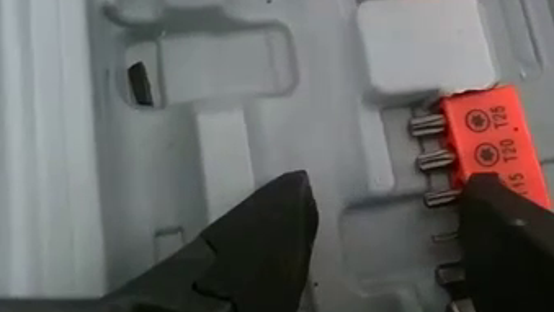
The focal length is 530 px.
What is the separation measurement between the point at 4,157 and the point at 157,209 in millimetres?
26

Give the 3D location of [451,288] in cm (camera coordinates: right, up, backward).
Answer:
(3.5, -2.6, -10.3)

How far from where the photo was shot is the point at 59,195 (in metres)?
0.089

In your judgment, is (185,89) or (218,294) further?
(185,89)

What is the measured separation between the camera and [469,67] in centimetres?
10.3

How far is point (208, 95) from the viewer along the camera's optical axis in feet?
0.348

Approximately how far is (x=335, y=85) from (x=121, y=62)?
0.042 meters

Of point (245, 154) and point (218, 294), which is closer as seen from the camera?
point (218, 294)

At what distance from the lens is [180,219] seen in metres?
0.102

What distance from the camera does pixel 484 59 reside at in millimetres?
104

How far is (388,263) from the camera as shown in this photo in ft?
0.339

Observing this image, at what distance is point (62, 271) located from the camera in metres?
0.087

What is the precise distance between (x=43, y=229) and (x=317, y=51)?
0.194 feet

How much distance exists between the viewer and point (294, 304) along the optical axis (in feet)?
0.307

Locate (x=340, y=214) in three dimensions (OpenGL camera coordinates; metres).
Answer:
(0.013, -0.011, -0.104)

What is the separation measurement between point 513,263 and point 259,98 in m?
0.056

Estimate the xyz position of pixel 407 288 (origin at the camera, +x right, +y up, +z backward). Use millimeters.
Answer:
(26, -26, -103)

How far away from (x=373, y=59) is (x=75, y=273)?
0.064 m

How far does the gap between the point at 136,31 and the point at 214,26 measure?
1.5cm

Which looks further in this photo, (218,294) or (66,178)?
(66,178)

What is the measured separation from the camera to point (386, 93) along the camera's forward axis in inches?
4.03
